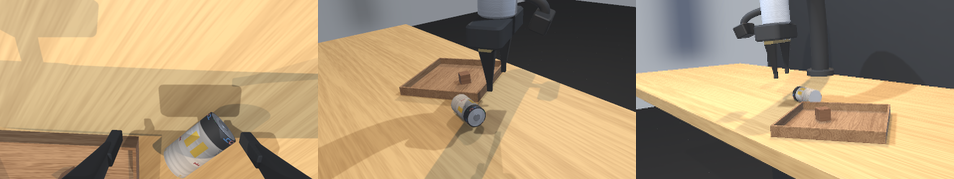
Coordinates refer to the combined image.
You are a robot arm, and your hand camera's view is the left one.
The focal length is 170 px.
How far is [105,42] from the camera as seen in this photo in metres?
0.14

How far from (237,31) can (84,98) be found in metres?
0.15

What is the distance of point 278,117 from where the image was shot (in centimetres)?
15.9

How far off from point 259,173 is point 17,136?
0.869 ft

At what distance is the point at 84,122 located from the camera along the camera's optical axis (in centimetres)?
17.2

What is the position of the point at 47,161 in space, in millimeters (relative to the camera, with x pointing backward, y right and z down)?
(-191, -123, 80)

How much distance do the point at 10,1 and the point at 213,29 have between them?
15.5 centimetres

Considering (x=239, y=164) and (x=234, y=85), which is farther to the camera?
(x=239, y=164)

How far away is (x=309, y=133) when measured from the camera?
164 millimetres

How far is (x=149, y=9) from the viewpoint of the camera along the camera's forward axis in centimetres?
12.8

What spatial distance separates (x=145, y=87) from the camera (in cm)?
15.3

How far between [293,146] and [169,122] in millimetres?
139

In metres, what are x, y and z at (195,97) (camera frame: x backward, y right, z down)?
(-0.155, 0.034, 0.007)

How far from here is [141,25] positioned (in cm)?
13.3

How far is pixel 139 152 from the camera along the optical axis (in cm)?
18.4
